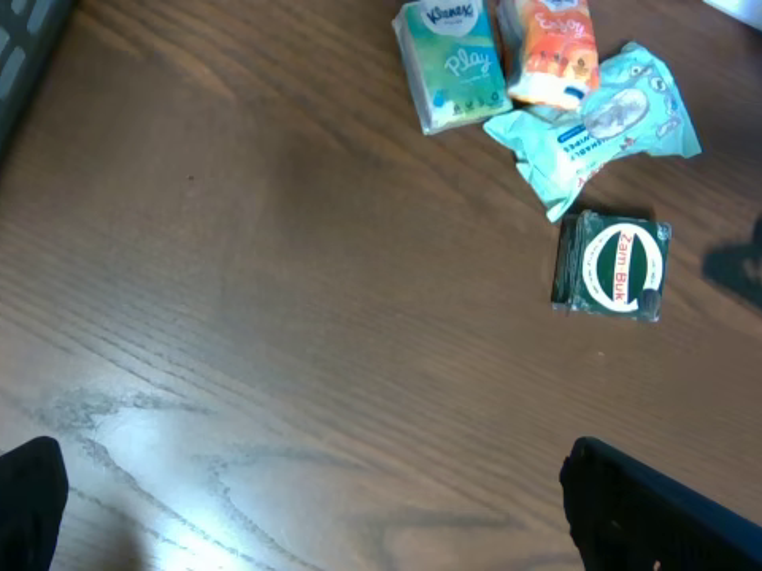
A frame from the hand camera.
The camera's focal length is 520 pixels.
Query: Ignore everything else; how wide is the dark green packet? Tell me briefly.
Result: The dark green packet: about 0.07 m.
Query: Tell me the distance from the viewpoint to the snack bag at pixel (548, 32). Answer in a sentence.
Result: It's 0.29 m away.
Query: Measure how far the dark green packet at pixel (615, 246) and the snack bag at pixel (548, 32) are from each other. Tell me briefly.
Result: Just about 0.14 m.
